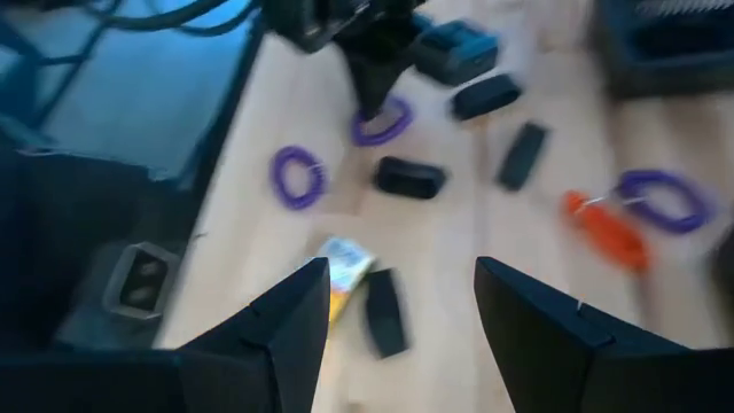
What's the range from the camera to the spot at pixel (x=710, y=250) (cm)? roughly 24.1 centimetres
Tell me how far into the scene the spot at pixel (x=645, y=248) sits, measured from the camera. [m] roughly 0.242 metres
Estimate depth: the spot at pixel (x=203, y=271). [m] roughly 0.279 metres
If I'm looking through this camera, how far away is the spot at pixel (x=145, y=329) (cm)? roughly 25.7 centimetres
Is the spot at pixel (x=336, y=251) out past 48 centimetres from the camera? no
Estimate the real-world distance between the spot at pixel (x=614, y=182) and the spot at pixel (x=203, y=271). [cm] roughly 31.1 centimetres
